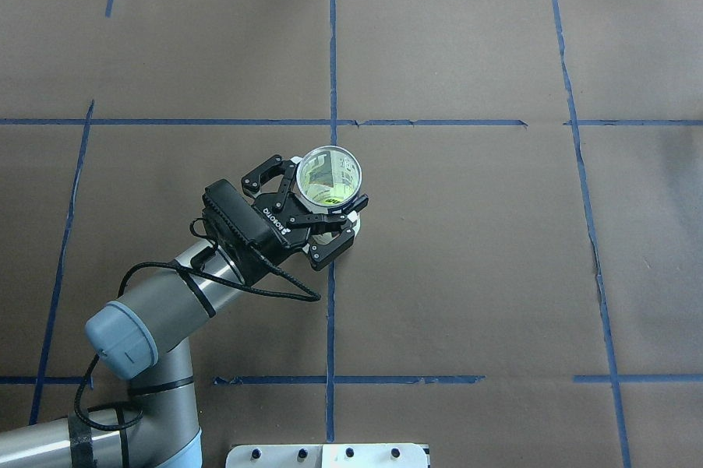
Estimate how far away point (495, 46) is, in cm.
94.9
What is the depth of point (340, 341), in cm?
77.4
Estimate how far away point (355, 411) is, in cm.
74.0
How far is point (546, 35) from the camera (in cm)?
96.8
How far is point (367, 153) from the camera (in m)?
0.881
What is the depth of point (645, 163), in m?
0.872
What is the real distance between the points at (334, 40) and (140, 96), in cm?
34.2
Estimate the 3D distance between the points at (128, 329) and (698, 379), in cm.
75.4
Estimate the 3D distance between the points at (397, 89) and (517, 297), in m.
0.387
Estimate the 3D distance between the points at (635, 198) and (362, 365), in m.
0.496
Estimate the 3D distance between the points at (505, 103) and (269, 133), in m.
0.396
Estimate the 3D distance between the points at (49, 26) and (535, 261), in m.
0.912
